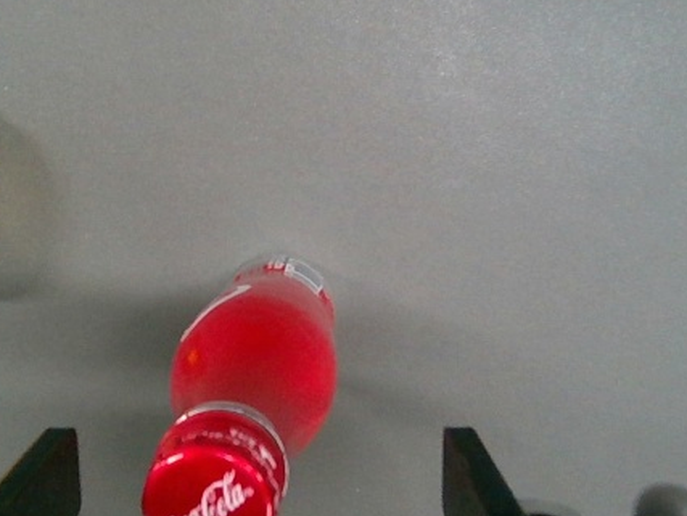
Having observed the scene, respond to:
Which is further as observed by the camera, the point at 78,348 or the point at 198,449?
the point at 78,348

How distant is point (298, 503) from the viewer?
1.013 feet

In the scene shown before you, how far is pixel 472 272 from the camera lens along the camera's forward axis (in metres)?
0.30

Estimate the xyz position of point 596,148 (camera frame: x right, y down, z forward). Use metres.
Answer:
(0.116, -0.051, 0.293)

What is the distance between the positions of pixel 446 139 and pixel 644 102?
92 millimetres

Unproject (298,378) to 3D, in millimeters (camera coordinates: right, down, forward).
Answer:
(-12, 32, 165)

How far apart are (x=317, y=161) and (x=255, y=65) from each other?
5.3 centimetres

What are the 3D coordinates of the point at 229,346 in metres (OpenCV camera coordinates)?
(-0.030, 0.023, 0.159)

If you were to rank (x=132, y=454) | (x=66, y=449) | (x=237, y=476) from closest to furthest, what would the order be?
(x=237, y=476) → (x=66, y=449) → (x=132, y=454)

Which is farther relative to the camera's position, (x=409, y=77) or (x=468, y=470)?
(x=409, y=77)

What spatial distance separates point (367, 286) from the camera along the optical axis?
0.30 meters

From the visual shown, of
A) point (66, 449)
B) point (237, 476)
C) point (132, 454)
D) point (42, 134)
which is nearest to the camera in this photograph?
point (237, 476)

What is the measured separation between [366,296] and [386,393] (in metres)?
0.05

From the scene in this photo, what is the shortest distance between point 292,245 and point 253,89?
75 millimetres

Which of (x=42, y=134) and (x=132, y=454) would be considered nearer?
(x=42, y=134)

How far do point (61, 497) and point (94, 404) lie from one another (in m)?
0.18

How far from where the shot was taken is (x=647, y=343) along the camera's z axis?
1.007 feet

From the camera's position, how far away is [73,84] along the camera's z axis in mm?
277

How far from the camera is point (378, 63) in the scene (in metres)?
0.28

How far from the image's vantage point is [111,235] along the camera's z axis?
28.7 cm

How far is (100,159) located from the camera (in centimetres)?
28.2

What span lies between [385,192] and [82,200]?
143 millimetres

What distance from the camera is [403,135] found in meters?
0.29
